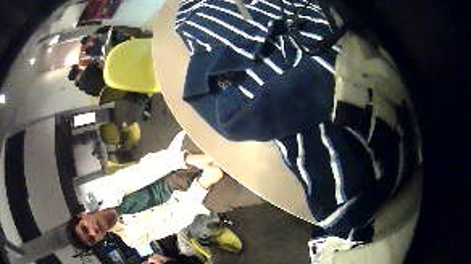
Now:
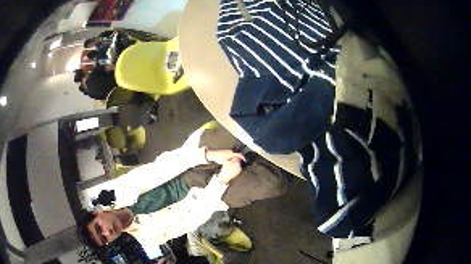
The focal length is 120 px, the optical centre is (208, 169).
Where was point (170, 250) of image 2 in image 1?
[159, 249]
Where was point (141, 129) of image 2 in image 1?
[136, 125]
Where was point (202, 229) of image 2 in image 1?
[191, 229]
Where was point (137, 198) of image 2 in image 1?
[122, 199]
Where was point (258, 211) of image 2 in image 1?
[246, 214]
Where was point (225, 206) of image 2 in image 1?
[206, 210]
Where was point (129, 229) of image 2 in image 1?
[116, 229]
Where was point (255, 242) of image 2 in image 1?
[245, 243]
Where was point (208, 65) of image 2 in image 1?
[176, 67]
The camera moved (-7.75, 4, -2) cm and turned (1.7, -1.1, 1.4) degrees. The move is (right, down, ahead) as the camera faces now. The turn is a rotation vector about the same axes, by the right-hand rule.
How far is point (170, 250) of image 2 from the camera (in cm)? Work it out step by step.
In image 1: (159, 249)
Lens distortion: too large to triangulate
Estimated depth ≈ 109.9 cm
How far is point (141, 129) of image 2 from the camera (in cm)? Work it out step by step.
In image 1: (136, 125)
Lens distortion: too large to triangulate
Estimated depth ≈ 230.1 cm
